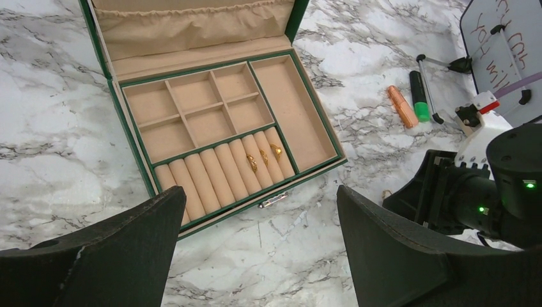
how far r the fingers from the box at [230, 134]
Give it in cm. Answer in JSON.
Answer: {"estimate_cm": 18.0}
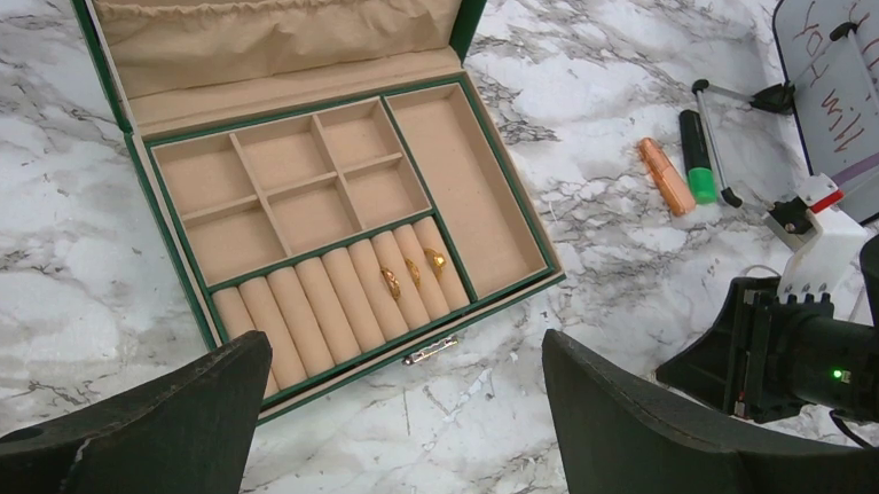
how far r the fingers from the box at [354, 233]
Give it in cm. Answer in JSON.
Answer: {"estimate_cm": 17.3}
